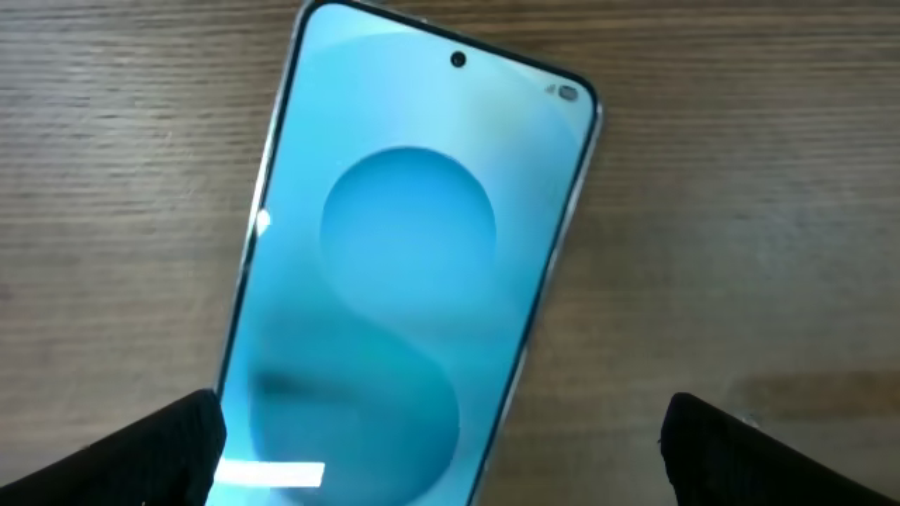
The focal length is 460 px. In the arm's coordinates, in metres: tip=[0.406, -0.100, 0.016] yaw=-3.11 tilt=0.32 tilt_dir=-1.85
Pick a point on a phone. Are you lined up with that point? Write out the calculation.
Phone: at (429, 145)
Going straight down, the gripper lands at: (439, 379)
Offset right in the image ≈ -0.003 m
Offset up in the image ≈ 0.056 m
Image right, in the arm's axes = (cos(yaw), sin(yaw)) = (cos(-3.11), sin(-3.11)) = (-1.000, -0.032)
Image up, in the arm's axes = (-sin(yaw), cos(yaw)) = (0.032, -1.000)
Move = offset right × image right + offset up × image up = -0.003 × (-1.000, -0.032) + 0.056 × (0.032, -1.000) = (0.005, -0.056) m
Goal = tip + move = (0.406, -0.100) + (0.005, -0.056) = (0.411, -0.156) m
Distance to move = √(0.005² + (-0.056)²) = 0.056 m
Lined up (within 0.02 m)? 0.056 ≥ 0.02, so no
